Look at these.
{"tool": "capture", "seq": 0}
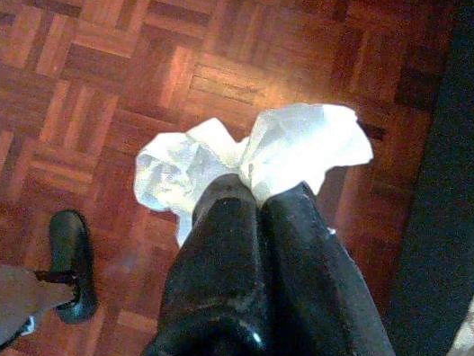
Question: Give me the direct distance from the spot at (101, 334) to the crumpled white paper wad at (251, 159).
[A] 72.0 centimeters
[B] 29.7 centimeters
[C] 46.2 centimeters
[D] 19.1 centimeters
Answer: [A] 72.0 centimeters

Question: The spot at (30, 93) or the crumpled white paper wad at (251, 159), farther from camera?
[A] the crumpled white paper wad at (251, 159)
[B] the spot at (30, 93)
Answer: [B] the spot at (30, 93)

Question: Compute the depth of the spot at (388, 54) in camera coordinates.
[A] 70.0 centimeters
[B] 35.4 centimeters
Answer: [A] 70.0 centimeters

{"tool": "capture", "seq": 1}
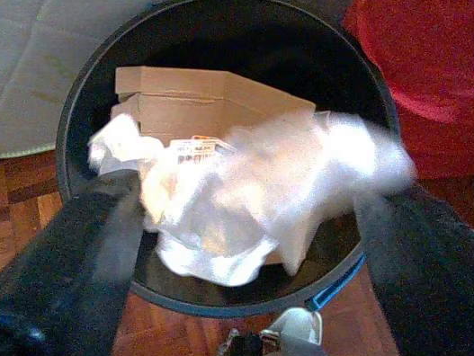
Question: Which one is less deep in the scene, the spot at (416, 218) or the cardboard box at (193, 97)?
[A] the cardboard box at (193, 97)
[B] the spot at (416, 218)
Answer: [B] the spot at (416, 218)

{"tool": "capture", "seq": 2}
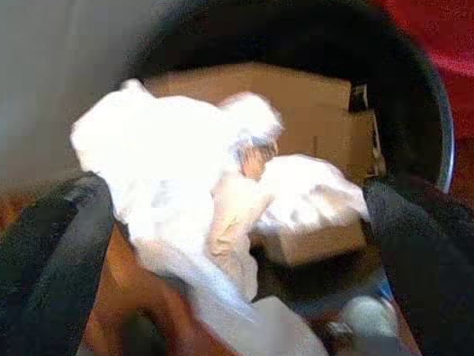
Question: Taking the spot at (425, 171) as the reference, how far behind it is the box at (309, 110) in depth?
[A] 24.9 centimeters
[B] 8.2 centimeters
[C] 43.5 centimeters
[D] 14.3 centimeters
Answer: [B] 8.2 centimeters

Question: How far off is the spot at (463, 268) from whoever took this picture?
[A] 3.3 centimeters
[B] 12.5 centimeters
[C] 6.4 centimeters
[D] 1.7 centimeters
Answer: [C] 6.4 centimeters

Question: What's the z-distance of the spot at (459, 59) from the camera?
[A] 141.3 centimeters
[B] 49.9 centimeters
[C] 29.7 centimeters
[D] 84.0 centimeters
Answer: [C] 29.7 centimeters

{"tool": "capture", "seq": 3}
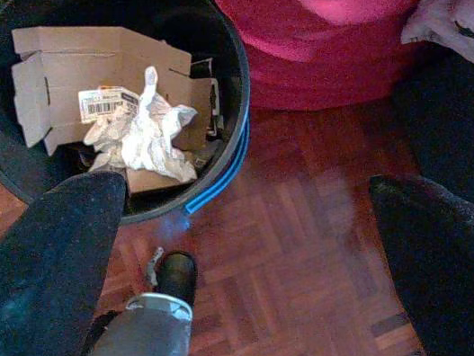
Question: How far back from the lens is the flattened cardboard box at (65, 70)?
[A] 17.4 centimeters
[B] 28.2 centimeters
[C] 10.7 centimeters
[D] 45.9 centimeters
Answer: [D] 45.9 centimeters

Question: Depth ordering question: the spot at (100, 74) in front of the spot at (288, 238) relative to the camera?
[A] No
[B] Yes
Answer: [B] Yes

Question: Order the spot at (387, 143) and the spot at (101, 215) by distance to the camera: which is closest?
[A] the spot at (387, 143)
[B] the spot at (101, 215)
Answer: [B] the spot at (101, 215)

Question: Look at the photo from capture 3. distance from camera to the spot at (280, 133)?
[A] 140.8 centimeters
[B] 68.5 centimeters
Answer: [B] 68.5 centimeters

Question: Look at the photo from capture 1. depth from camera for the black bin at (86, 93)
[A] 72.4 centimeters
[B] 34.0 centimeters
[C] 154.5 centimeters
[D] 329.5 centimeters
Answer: [B] 34.0 centimeters

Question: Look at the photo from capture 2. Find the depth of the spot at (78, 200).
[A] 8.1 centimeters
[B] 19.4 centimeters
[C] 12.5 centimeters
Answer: [A] 8.1 centimeters

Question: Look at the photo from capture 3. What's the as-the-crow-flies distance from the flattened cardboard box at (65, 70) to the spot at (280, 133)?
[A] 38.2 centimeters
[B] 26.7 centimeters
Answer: [A] 38.2 centimeters

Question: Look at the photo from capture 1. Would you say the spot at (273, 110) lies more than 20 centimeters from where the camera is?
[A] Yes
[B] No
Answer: [A] Yes

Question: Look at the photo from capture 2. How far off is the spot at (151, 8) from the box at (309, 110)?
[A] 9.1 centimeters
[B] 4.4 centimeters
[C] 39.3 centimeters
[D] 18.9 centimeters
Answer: [D] 18.9 centimeters

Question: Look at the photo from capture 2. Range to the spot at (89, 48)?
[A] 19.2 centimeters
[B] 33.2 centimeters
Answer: [B] 33.2 centimeters

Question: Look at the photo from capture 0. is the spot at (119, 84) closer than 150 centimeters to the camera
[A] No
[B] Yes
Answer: [B] Yes

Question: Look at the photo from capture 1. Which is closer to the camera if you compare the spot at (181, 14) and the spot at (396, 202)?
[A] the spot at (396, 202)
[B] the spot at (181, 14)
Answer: [A] the spot at (396, 202)

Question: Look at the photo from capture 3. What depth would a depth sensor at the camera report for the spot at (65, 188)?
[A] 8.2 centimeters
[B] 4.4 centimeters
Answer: [A] 8.2 centimeters

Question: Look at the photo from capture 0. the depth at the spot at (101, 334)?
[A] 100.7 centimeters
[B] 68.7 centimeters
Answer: [B] 68.7 centimeters

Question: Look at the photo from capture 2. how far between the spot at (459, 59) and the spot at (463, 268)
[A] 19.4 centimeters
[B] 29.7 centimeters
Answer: [B] 29.7 centimeters

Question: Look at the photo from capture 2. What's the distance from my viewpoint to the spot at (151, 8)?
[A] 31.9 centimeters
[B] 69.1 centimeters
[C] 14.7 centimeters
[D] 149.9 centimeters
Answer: [A] 31.9 centimeters

